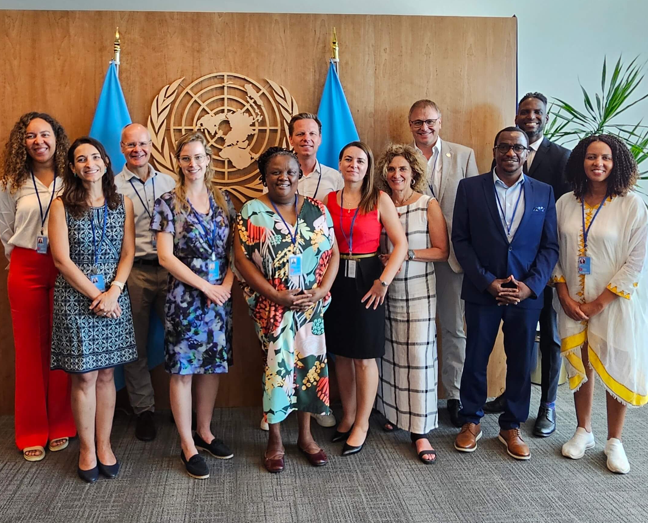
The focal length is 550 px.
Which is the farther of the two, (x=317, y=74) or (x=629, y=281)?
(x=317, y=74)

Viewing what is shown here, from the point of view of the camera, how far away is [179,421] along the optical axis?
9.04 ft

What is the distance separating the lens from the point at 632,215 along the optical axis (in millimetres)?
2736

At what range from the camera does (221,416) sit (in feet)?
11.7

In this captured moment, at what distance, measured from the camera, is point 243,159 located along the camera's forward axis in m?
3.59

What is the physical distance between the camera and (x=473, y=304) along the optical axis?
9.72 feet

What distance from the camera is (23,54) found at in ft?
11.3

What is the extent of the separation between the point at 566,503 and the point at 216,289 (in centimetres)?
187

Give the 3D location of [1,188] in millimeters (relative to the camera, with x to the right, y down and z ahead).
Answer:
(-1773, -399, 3045)

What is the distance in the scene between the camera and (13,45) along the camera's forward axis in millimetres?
3427

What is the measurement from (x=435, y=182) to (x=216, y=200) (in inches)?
54.7

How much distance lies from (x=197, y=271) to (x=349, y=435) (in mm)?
1230

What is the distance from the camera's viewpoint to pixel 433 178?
3.39 meters

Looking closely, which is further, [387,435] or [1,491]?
[387,435]

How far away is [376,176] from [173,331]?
1.38 meters

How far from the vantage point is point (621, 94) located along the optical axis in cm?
434

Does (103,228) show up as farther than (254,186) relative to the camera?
No

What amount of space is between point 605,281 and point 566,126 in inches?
92.8

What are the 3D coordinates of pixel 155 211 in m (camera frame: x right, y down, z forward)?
(-0.81, -0.24, 2.66)

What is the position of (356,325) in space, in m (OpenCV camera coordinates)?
(0.17, 0.33, 2.83)

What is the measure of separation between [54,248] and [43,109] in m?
1.38
